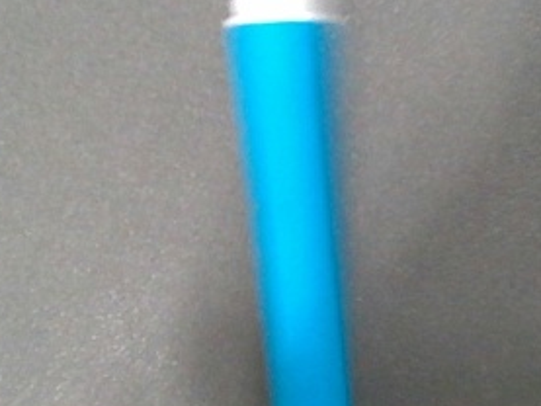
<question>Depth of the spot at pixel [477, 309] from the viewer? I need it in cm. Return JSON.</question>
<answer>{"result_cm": 14.6}</answer>
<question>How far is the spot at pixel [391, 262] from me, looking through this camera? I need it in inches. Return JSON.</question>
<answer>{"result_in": 5.8}</answer>
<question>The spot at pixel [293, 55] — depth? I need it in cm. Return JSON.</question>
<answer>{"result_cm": 13.1}</answer>
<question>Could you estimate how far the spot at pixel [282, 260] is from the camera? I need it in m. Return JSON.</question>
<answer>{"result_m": 0.137}</answer>
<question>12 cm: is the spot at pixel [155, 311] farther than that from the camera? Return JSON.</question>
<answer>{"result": true}</answer>
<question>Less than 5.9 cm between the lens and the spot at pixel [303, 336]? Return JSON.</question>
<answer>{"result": false}</answer>
